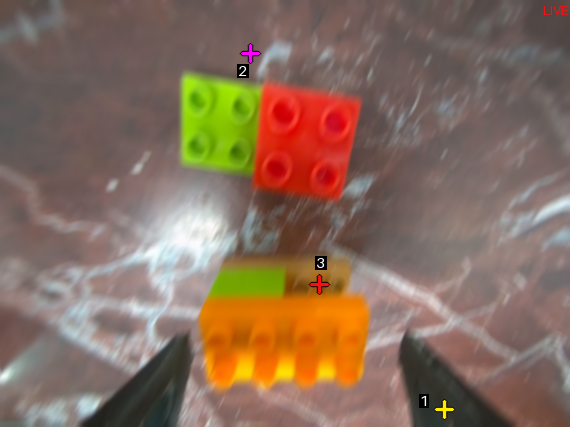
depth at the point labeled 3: 11.5 centimeters
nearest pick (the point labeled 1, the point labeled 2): the point labeled 1
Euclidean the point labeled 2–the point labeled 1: 13.0 centimeters
